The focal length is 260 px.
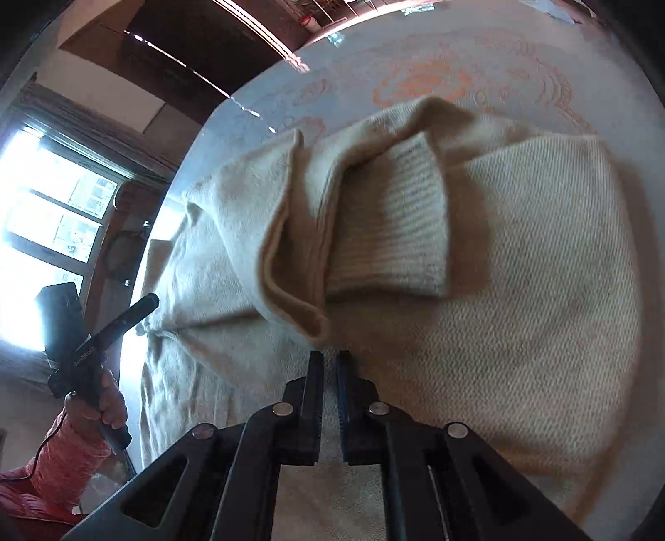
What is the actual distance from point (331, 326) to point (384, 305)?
1.12 inches

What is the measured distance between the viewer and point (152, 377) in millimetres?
269

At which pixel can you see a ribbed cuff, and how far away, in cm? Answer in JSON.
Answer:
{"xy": [399, 233], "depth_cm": 10.6}

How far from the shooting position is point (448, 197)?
103 mm

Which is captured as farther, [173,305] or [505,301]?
[173,305]

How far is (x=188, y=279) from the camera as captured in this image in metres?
0.22

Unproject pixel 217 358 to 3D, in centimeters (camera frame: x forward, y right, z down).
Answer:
(18.2, -8.5, 5.3)

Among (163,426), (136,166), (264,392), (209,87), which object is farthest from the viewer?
(209,87)

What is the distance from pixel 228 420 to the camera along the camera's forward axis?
16.2 centimetres

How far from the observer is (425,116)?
4.60 inches

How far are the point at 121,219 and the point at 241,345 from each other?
102.62 inches

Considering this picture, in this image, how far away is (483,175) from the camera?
9.4cm

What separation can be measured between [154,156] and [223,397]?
272.6 cm

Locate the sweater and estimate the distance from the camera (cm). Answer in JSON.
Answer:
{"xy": [520, 258], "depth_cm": 7.8}

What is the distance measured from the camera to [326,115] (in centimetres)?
19.5

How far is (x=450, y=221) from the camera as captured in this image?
0.10 meters

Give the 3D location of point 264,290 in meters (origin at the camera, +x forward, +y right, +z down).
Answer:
(0.113, -0.028, 0.000)

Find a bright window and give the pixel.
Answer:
(50, 217)

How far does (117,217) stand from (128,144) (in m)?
0.73

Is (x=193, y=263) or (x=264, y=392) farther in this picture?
(x=193, y=263)
